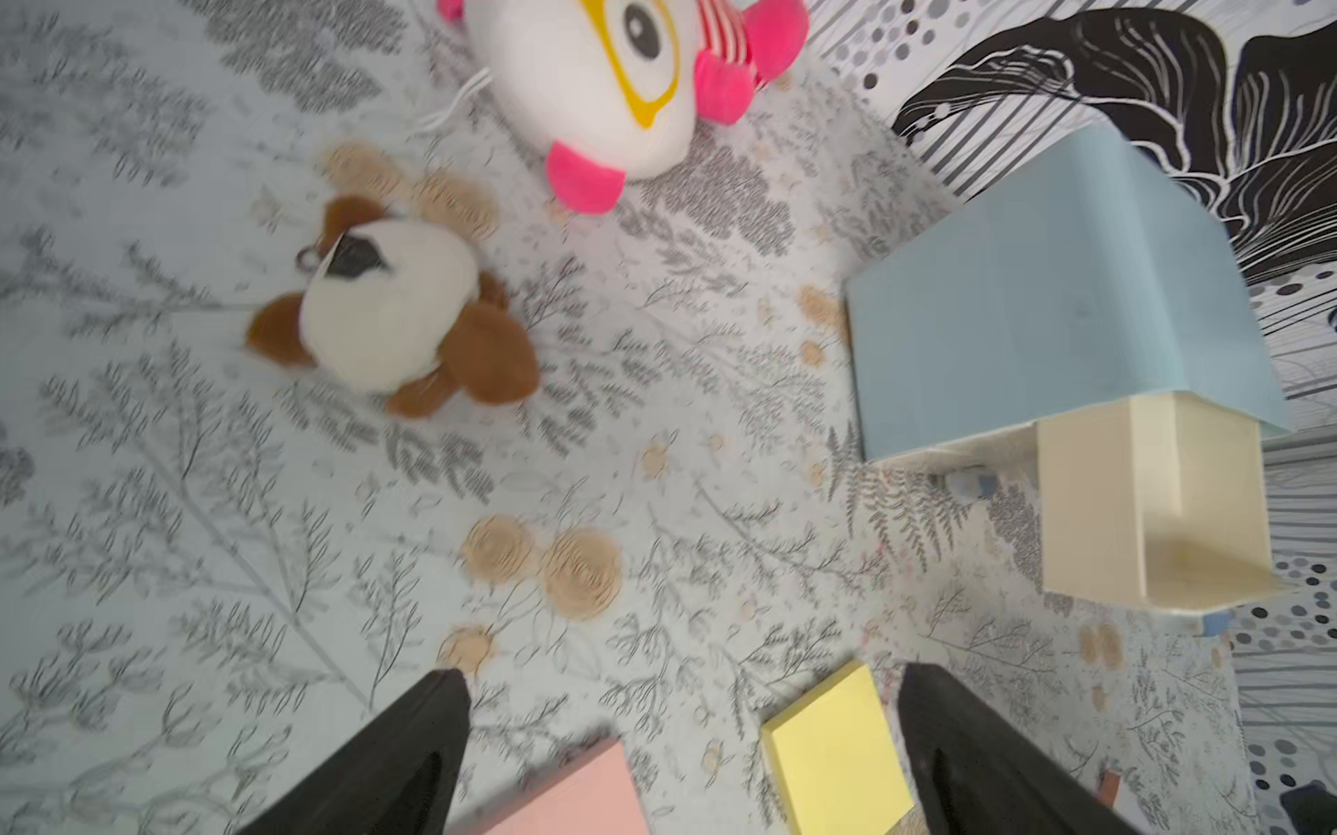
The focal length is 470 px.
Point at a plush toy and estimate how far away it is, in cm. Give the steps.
Pixel: (397, 320)
Endpoints: (377, 393), (449, 229)
Size in pixels = √((449 − 377)² + (393 − 229)²) = 179 px
Real size ≈ 7.2 cm
Distance = focal length × real size / size in pixels = 470 × 7.2 / 179 = 18.9 cm
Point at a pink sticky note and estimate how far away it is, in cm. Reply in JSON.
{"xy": [587, 801], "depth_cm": 19.7}
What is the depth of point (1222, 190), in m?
0.445
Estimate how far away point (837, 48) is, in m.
0.433
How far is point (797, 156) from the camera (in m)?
0.384
